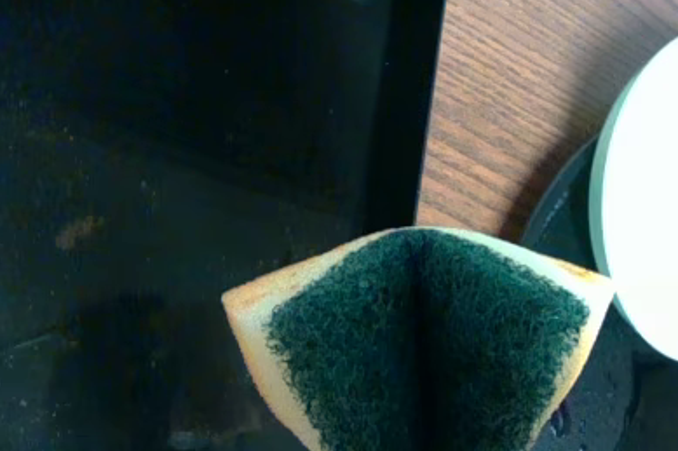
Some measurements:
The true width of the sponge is 4.0 cm.
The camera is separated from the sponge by 8.0 cm.
